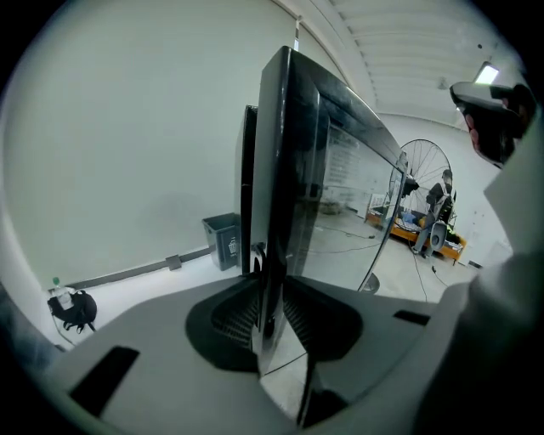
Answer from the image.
Is the surface at 172,220 nearer the camera than the surface at 216,257 is?
Options: No | Yes

Yes

What depth would a depth sensor at the camera report for the surface at 255,276?
Options: 99 millimeters | 195 millimeters | 383 millimeters | 50 millimeters

99 millimeters

The small waste bin at 222,242 is how far from the camera?
Options: 1256 millimeters | 2648 millimeters | 596 millimeters | 5580 millimeters

596 millimeters

Checking: how far is the surface at 216,257 from the small waste bin at 222,242?
Options: 196 millimeters | 129 millimeters

129 millimeters

What depth would a depth sensor at the camera report for the surface at 184,119?
Options: 414 millimeters | 109 millimeters | 56 millimeters | 212 millimeters

414 millimeters

200 millimeters: is the surface at 171,135 farther than that from the camera?
Options: Yes | No

Yes

Estimate, in the real 3D scene, the distance from the surface at 172,220 to the surface at 255,276.
Options: 648 millimeters | 1065 millimeters

648 millimeters

Is the surface at 157,242 or is the surface at 209,273 the farther one from the camera?
Options: the surface at 157,242 | the surface at 209,273

the surface at 209,273

